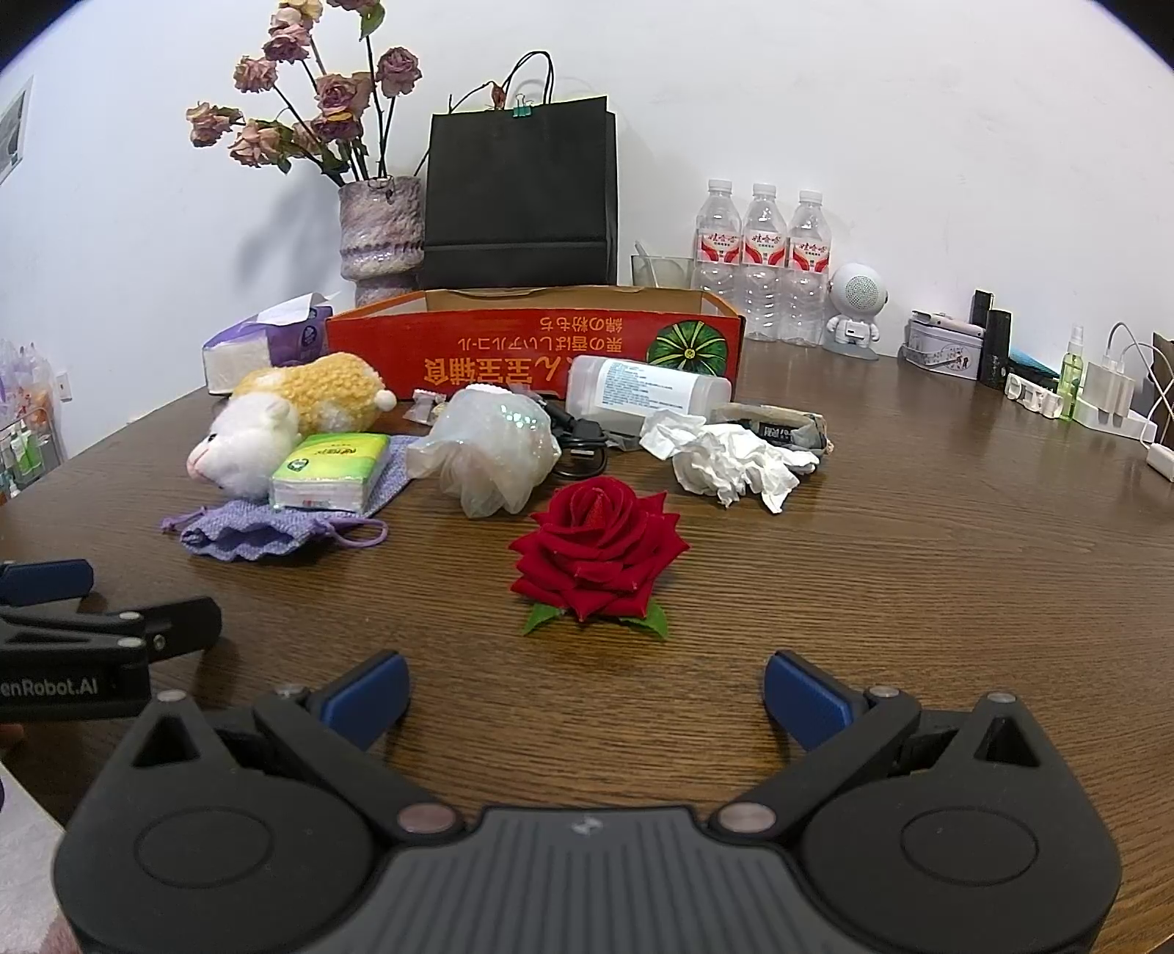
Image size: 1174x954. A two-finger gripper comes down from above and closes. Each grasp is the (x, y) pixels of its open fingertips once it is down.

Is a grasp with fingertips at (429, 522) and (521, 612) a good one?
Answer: No

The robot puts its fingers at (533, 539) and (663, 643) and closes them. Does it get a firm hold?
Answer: Yes

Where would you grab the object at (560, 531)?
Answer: [[480, 578], [696, 548]]

